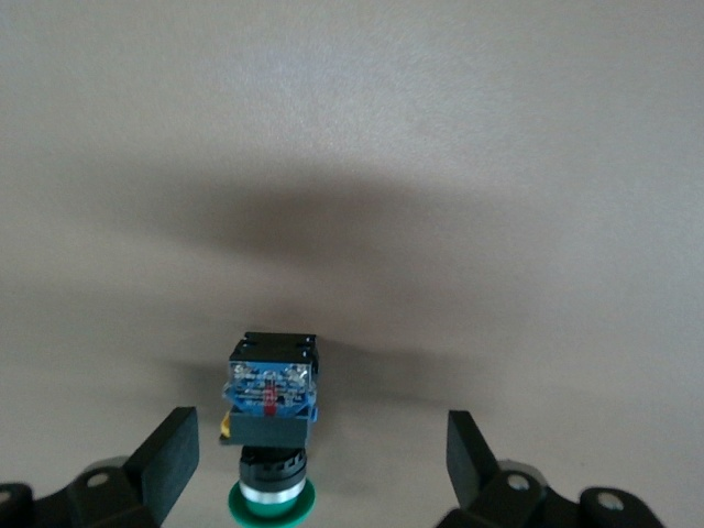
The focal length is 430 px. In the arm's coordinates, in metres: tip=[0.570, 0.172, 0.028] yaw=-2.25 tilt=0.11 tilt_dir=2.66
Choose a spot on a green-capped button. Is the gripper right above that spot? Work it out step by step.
Green-capped button: pixel (272, 440)
Going straight down, the gripper lands at: (328, 379)
Error right in the image ≈ -0.022 m
Error up in the image ≈ -0.011 m
Image right, in the arm's axes = (cos(yaw), sin(yaw)) = (cos(-2.25), sin(-2.25)) = (-0.628, -0.778)
Image up, in the arm's axes = (-sin(yaw), cos(yaw)) = (0.778, -0.628)
Move = error right · image right + error up · image up = -0.022 · (-0.628, -0.778) + (-0.011) · (0.778, -0.628) = (0.005, 0.024) m
New position = tip + move = (0.570, 0.172) + (0.005, 0.024) = (0.575, 0.196) m
Length of the move = √(0.005² + 0.024²) = 0.025 m
Lined up (within 0.02 m)? 0.025 ≥ 0.02, so no
